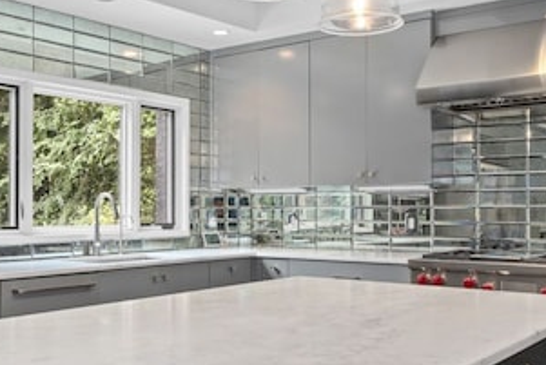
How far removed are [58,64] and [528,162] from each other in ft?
9.43

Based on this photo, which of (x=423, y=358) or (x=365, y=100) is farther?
(x=365, y=100)

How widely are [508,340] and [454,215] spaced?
10.1 feet

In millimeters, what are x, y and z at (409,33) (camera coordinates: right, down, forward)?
(806, -886, 4612)

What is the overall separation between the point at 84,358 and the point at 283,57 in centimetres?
390

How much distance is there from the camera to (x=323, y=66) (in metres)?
4.97

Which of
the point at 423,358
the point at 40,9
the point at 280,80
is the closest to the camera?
the point at 423,358

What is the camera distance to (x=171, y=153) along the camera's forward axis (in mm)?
5407

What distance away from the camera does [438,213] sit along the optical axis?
4.87m

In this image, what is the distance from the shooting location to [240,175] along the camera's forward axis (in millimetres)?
5357

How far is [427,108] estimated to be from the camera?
4503 mm

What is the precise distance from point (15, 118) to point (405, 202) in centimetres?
254

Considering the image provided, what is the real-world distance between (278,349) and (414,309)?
76 cm

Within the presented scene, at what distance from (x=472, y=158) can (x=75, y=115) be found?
253cm

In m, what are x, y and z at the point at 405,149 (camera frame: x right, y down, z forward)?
(0.79, -0.19, 4.57)

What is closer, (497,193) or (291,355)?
(291,355)

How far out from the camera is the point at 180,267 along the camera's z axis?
4.32 meters

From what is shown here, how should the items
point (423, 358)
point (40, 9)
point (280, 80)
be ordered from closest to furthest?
point (423, 358) < point (40, 9) < point (280, 80)

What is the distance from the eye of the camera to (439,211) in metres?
4.86

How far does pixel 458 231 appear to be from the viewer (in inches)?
188

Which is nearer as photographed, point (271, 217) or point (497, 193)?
point (497, 193)

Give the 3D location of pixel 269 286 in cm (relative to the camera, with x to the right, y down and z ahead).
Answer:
(-2, 40, 282)

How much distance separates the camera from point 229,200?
572 centimetres
